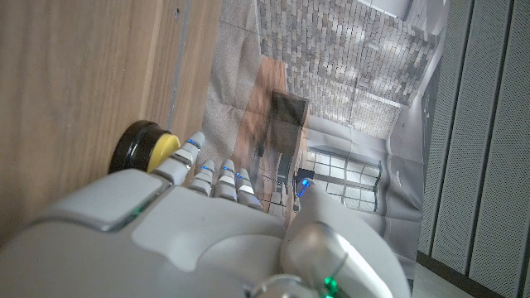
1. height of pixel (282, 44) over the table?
Roughly 19.4 centimeters
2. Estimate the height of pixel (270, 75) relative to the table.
Roughly 17.1 centimeters
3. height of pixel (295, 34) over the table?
Roughly 22.9 centimeters
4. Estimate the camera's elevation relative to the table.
Roughly 9.2 centimeters
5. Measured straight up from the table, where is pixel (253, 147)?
Roughly 15.6 centimeters
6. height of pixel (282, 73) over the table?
Roughly 20.8 centimeters
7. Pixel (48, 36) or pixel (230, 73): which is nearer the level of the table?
Pixel (48, 36)
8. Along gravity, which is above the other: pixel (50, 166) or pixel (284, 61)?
Pixel (284, 61)
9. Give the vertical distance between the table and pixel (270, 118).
Roughly 19.3 centimeters
